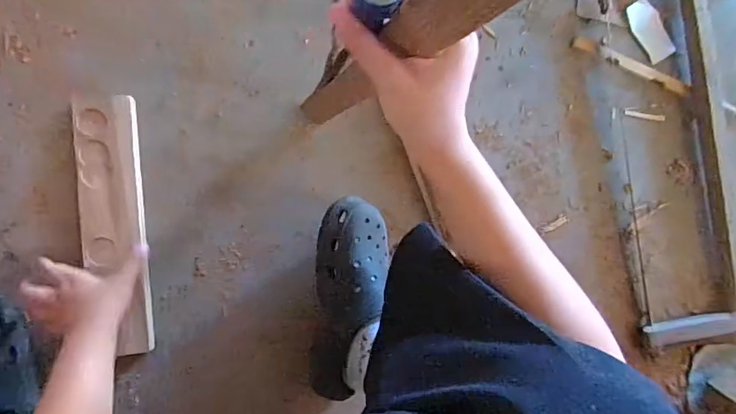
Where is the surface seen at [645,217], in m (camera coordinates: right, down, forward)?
(0.420, 0.016, 0.709)

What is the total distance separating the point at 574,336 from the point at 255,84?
1.608ft

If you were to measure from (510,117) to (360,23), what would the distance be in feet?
1.454

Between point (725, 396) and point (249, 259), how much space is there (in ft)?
2.274

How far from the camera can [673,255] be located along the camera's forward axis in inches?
27.91

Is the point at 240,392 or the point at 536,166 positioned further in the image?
the point at 536,166

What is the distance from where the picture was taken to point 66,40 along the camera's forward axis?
59.8cm

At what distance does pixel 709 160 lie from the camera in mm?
705

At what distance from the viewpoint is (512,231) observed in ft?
1.128

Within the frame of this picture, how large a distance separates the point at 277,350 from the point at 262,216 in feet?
0.607

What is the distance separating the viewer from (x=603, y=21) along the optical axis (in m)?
0.701

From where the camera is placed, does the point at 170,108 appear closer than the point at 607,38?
Yes

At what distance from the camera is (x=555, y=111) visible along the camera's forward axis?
706 mm

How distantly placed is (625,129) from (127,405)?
79.8cm

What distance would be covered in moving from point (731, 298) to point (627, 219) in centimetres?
18.9

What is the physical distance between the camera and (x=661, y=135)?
2.366 feet

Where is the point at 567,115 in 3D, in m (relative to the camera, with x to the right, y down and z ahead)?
(0.304, -0.139, 0.712)

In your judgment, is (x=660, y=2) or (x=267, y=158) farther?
(x=660, y=2)

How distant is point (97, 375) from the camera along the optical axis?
0.418 metres

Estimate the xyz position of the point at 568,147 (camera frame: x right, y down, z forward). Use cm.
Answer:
(30.2, -8.9, 70.6)

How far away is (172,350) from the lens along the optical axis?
2.007ft
